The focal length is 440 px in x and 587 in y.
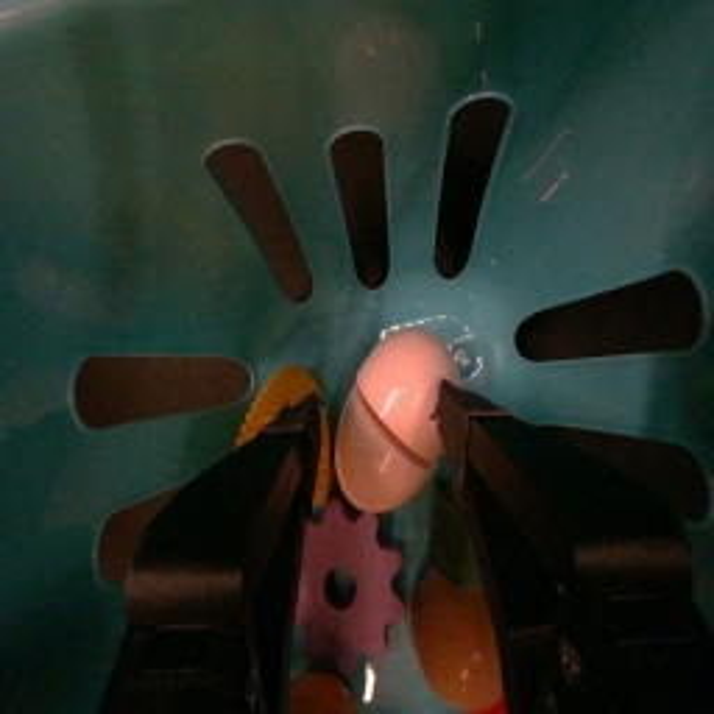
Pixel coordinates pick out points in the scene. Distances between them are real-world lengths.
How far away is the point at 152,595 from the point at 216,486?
0.073ft

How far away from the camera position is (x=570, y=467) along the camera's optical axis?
0.089 m

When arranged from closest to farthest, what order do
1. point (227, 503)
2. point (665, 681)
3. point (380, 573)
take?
point (665, 681) < point (227, 503) < point (380, 573)

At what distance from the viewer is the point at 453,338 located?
18.8 cm

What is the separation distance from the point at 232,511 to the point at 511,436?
0.064m

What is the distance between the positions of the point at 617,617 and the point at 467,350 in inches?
4.83

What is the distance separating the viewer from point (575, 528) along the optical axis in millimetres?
74

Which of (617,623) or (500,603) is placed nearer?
(617,623)

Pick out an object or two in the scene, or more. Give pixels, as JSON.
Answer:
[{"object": "teal basket", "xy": [165, 112]}]

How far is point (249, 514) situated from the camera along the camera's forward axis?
82 millimetres

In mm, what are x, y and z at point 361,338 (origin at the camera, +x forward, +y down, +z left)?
(190, -5, -1)

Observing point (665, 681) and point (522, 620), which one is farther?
point (522, 620)

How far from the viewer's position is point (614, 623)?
6.9cm

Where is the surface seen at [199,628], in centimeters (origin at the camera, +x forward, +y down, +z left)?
(7.0, 3.3, 2.6)

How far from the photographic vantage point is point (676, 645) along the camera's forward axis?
67 millimetres

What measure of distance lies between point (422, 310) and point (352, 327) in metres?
0.030

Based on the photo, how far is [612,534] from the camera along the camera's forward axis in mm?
72

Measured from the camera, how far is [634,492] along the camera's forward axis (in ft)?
0.259
